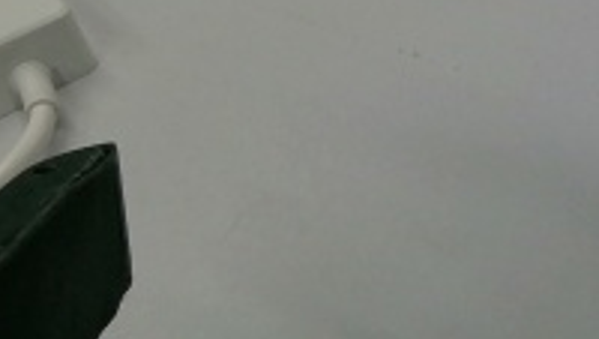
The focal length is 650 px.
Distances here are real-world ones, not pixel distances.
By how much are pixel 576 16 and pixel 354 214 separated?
0.354 feet

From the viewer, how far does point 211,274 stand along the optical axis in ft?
0.539

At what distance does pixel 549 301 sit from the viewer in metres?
0.144

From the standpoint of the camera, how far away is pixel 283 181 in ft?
0.593

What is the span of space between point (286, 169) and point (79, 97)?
81 mm

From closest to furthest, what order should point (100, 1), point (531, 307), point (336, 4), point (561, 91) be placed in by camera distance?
point (531, 307), point (561, 91), point (336, 4), point (100, 1)

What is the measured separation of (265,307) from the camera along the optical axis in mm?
156

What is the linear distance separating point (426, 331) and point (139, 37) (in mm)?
151

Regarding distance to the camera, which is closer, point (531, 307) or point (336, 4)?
point (531, 307)

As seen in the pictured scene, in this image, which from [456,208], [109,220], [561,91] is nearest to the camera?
[109,220]

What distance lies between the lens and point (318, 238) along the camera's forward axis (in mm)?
166

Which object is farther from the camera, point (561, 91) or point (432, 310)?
point (561, 91)

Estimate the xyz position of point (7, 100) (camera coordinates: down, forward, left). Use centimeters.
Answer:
(-2.3, 21.7, 9.3)

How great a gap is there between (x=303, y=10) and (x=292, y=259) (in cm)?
10.6

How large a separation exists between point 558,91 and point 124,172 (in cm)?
12.9

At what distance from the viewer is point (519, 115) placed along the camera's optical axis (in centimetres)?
18.3

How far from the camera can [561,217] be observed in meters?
0.158

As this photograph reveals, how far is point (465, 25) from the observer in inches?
8.43

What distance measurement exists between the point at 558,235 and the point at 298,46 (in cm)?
10.8

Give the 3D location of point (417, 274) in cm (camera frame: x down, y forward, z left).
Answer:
(2.5, 15.4, -2.8)

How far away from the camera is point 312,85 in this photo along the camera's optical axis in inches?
8.08

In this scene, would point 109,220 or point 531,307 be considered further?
point 531,307

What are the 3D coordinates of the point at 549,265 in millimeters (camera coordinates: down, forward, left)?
(23, 150, -59)
